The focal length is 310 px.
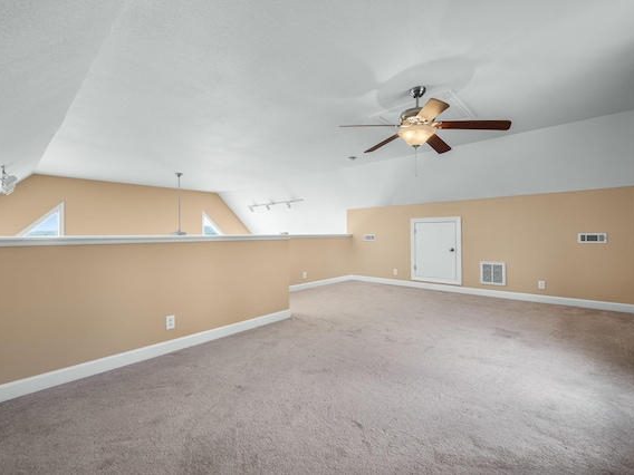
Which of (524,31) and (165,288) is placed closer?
(524,31)

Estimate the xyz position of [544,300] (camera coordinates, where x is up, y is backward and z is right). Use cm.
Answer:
(-100, -488, 360)

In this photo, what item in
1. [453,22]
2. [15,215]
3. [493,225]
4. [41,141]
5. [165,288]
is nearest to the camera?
[453,22]

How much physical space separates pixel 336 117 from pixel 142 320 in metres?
2.95

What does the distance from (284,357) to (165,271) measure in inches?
54.7

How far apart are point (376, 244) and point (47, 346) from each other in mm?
5883

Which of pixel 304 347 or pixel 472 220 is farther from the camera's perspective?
pixel 472 220

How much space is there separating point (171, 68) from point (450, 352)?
11.6 ft

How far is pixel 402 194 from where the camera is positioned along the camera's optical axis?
6391 millimetres

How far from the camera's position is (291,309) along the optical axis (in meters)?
4.62

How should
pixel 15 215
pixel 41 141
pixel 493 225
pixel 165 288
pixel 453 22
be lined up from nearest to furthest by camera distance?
pixel 453 22, pixel 165 288, pixel 41 141, pixel 493 225, pixel 15 215

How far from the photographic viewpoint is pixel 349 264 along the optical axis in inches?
296

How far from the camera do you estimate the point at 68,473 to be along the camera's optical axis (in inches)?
58.3

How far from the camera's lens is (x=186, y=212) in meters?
9.01

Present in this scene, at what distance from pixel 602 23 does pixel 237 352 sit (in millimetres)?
3777

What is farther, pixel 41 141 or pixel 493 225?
pixel 493 225

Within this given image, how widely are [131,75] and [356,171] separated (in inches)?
175

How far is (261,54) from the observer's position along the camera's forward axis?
2328mm

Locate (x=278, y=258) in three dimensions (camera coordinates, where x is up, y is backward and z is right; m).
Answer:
(-0.27, -4.01, -0.50)

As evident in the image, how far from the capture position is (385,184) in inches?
248

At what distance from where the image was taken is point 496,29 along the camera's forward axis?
209cm

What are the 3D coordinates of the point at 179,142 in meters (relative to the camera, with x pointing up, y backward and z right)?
(1.39, -4.49, -2.01)

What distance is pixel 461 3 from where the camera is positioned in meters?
1.84
